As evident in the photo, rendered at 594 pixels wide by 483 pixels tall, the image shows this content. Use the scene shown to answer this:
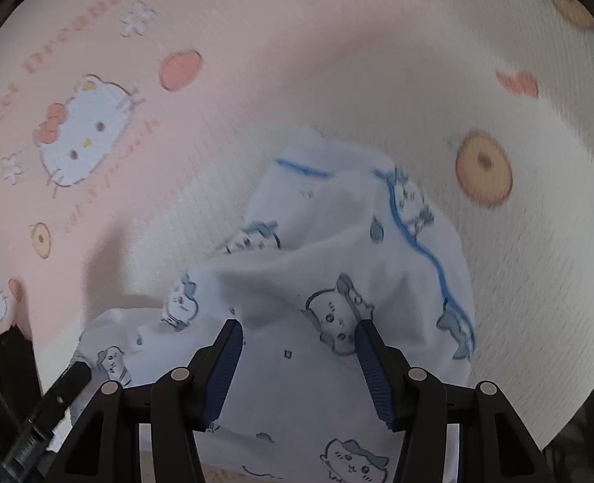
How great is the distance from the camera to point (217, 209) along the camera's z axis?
198 millimetres

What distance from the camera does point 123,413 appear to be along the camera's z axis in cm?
5.0

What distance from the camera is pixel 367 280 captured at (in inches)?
4.45

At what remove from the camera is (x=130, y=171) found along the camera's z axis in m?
0.26

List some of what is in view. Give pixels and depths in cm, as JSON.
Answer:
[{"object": "blue-stitched hem", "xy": [419, 247], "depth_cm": 11.4}, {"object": "shorts", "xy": [321, 269], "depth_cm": 11.6}]

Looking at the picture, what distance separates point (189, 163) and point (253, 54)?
172 millimetres

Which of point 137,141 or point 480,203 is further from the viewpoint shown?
point 137,141

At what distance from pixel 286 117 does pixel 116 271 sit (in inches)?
9.31

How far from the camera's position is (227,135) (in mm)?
219

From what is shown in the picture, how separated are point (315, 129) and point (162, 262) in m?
0.17

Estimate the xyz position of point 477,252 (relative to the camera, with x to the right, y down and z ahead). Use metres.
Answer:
(0.115, 0.005, 0.131)

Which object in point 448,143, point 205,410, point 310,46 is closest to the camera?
point 205,410

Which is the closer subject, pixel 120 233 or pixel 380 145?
pixel 380 145

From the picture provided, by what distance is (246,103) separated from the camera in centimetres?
22.5

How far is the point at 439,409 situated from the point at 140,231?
272 millimetres

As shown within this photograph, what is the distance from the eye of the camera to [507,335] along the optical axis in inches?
4.40

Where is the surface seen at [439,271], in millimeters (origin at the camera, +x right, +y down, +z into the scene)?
(70, 14, 109)

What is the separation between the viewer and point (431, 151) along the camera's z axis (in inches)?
6.12
